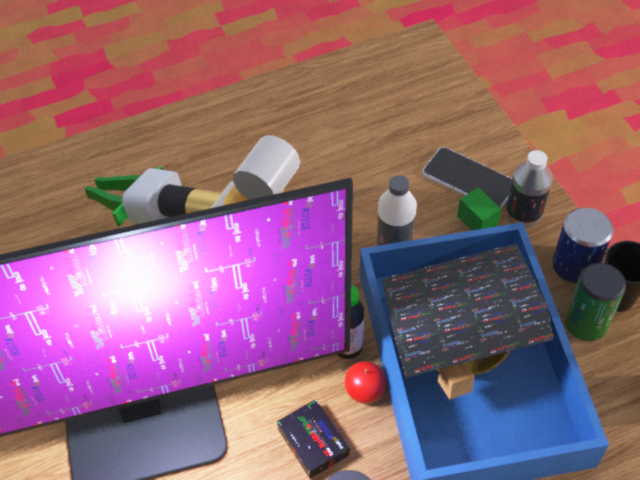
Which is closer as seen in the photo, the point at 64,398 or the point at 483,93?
the point at 64,398

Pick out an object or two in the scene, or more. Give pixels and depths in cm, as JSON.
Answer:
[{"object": "block", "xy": [456, 380], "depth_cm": 134.9}, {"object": "can", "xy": [594, 301], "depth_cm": 139.7}]

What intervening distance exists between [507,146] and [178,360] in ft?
2.445

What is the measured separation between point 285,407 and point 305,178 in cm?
43.4

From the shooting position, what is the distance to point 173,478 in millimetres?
1368

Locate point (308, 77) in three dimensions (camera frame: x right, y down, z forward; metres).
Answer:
(-0.022, -0.304, 1.827)

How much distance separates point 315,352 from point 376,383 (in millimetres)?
102

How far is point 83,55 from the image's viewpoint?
2868 mm

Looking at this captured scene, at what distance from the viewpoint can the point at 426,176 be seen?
1.677m

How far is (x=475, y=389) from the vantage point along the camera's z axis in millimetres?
1438

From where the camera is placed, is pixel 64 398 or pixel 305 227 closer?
pixel 305 227

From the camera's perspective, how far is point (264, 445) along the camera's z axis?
1.395m

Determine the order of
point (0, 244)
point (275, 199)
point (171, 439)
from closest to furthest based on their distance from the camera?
point (275, 199) → point (171, 439) → point (0, 244)

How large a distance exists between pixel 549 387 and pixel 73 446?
0.694m

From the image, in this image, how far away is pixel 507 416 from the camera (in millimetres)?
1412

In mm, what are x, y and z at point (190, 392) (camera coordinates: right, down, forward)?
(-190, 224, 1435)

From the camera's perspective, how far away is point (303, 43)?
2.882m

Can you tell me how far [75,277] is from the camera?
3.579 ft
